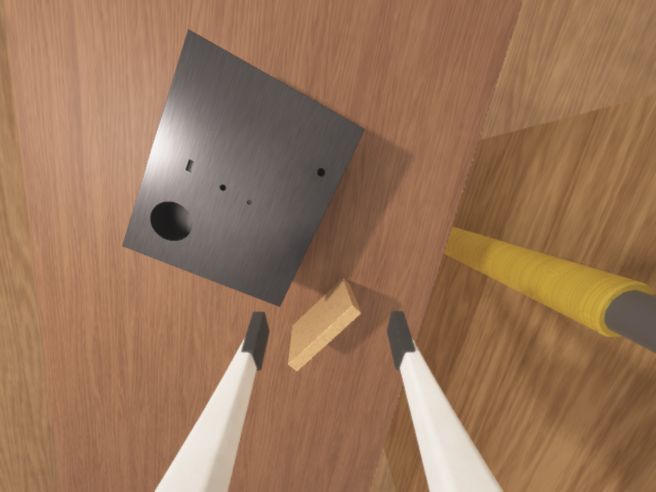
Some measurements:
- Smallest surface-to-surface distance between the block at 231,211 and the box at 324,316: 53 millimetres
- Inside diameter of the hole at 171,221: 35 millimetres
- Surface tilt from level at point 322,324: 89°
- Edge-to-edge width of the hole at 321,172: 7 millimetres
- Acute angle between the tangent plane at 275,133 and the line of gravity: 90°
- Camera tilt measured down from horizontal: 75°
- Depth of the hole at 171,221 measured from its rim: 25 millimetres
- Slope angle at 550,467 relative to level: 90°
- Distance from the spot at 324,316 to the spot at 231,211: 152 millimetres
